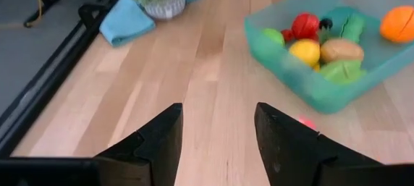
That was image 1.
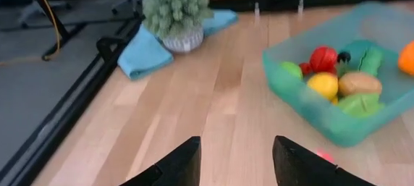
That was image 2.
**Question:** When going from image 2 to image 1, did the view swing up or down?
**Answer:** down

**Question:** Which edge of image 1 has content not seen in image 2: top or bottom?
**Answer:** bottom

